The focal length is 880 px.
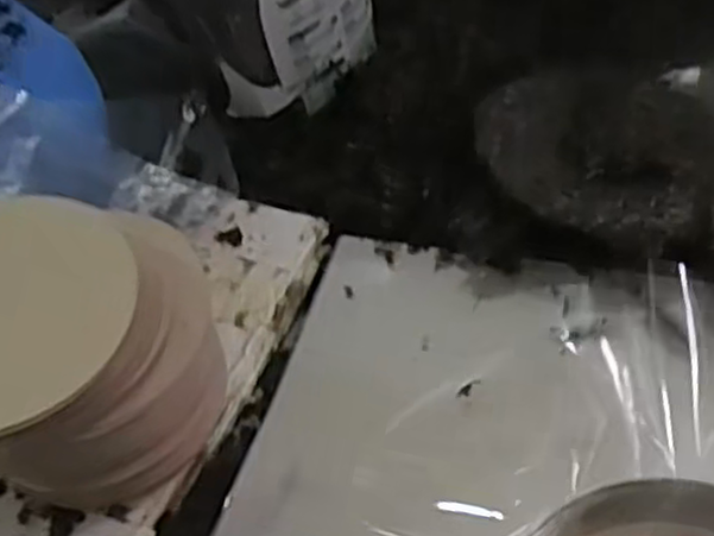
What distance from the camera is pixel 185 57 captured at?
743 millimetres

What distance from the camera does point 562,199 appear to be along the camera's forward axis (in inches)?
22.17

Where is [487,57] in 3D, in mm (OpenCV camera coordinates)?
(105, -165, 698)

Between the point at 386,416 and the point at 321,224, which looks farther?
the point at 321,224

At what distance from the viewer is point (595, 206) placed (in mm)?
563

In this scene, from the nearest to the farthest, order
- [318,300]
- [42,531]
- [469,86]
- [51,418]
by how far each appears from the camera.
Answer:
[51,418], [42,531], [318,300], [469,86]

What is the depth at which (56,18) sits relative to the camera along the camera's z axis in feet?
2.264

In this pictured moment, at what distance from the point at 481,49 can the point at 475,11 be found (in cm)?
6.1

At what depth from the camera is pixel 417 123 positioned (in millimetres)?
644

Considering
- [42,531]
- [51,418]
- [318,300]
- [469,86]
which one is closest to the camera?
[51,418]

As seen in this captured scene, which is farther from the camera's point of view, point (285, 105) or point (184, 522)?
point (285, 105)

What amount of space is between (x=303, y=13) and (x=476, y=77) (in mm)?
137

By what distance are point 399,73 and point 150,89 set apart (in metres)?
0.186

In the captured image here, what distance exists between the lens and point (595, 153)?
0.587 metres

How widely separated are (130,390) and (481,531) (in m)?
0.198

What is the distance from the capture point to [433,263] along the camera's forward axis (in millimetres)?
608

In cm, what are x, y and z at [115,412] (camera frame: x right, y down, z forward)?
(-11.5, 7.1, 44.5)

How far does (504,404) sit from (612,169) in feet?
0.589

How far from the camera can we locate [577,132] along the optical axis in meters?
0.604

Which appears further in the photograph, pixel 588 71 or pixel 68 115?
pixel 588 71

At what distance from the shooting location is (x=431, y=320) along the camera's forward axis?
0.574 meters

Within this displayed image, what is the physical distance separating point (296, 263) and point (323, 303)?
0.042m

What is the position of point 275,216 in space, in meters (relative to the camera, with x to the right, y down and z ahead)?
(-0.057, -0.036, 0.657)
